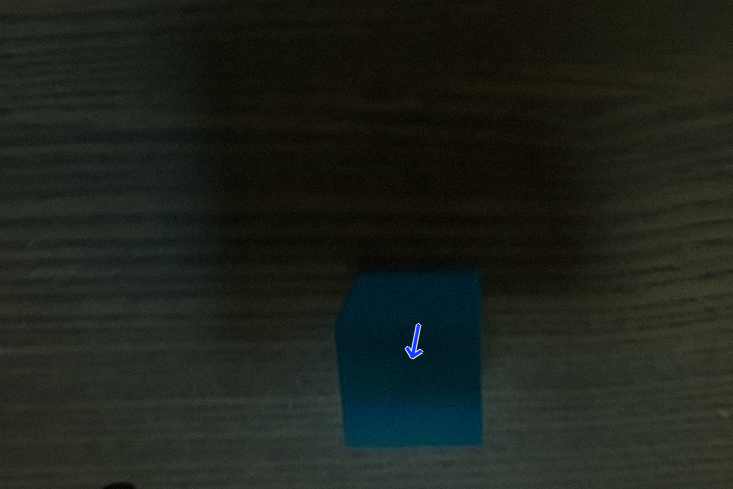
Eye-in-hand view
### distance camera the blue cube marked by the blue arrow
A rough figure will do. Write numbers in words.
thirteen centimetres

